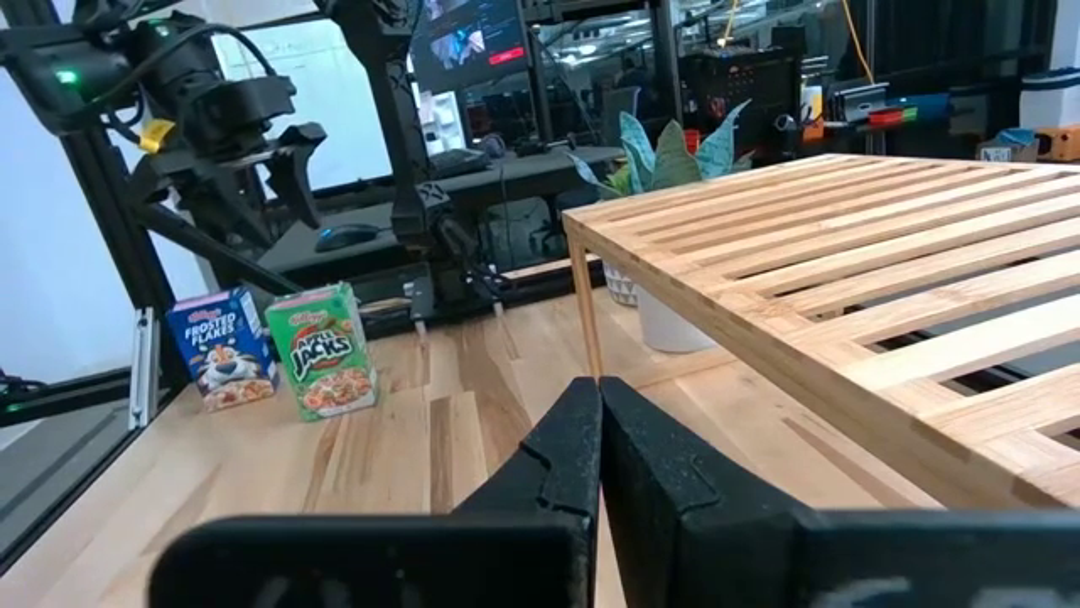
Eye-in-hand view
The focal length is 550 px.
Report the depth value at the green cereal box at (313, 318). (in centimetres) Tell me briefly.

The estimated depth of the green cereal box at (313, 318) from the camera is 52.0 cm.

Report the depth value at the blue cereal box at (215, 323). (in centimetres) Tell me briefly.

The estimated depth of the blue cereal box at (215, 323) from the camera is 58.4 cm.

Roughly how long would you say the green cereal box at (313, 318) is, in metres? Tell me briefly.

In real life, the green cereal box at (313, 318) is about 0.128 m long.

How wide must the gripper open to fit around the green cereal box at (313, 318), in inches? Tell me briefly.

The breadth of the green cereal box at (313, 318) is about 3.1 in.

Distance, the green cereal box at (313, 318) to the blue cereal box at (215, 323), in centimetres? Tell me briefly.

The green cereal box at (313, 318) and the blue cereal box at (215, 323) are 14.9 cm apart.

